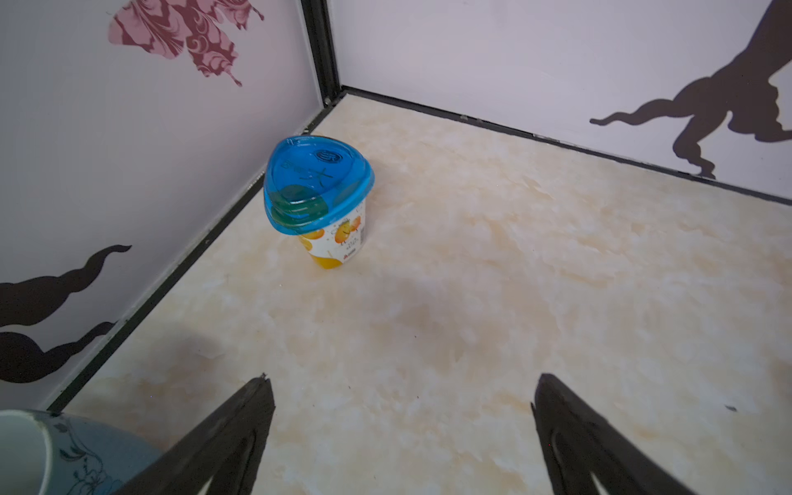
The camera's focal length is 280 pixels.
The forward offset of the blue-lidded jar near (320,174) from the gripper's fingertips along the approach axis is 171 mm.
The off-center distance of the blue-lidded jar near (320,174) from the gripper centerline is 66 mm to the left.
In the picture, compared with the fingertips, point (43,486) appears lower.
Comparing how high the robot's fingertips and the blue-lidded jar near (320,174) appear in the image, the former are lower.
